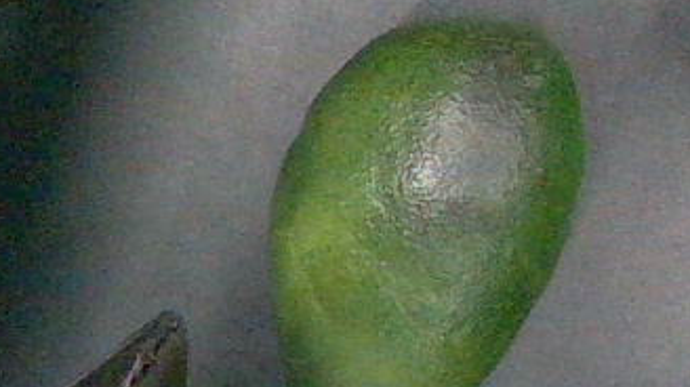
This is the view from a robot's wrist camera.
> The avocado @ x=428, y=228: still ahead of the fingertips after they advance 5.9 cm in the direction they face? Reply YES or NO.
NO
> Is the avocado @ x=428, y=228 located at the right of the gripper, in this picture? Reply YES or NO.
NO
